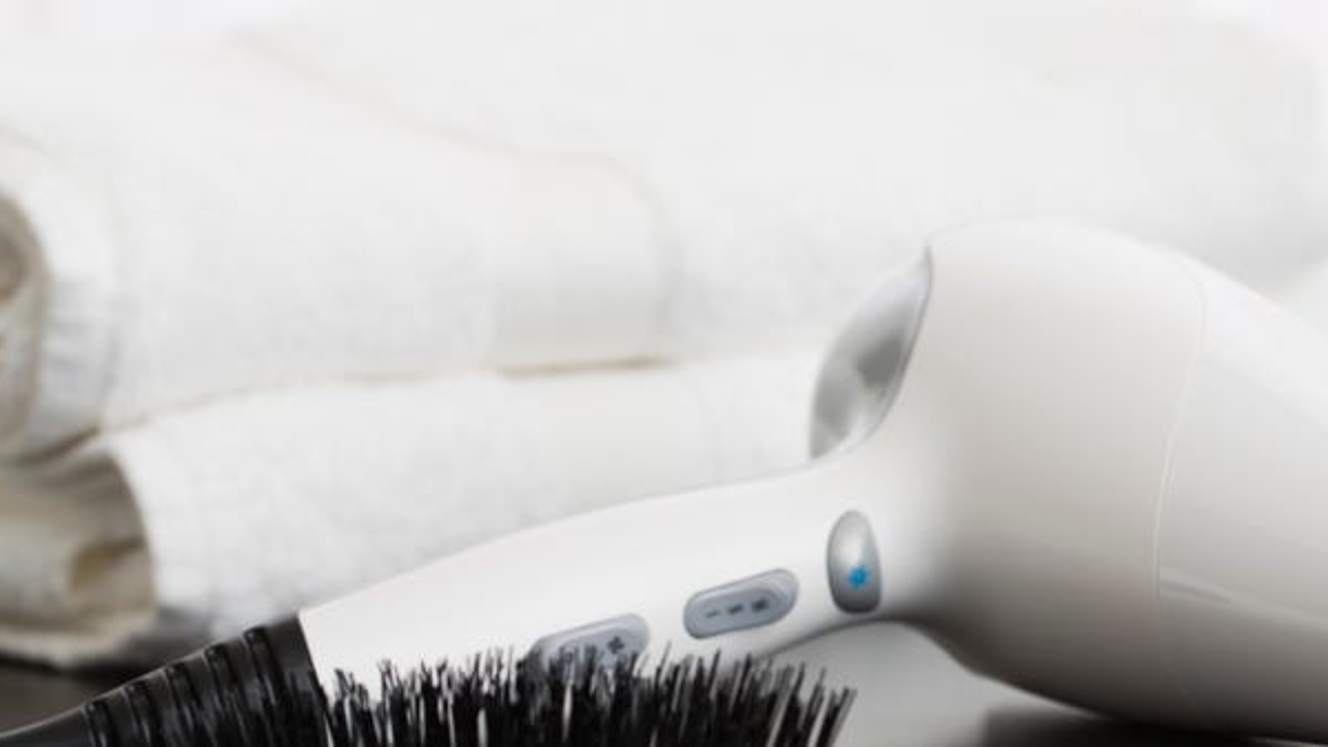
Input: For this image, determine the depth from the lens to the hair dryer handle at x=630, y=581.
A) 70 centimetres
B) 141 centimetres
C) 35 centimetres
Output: A)
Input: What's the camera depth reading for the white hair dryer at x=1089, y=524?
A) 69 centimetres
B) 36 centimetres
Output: A)
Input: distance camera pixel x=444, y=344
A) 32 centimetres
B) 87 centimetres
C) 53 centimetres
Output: B)
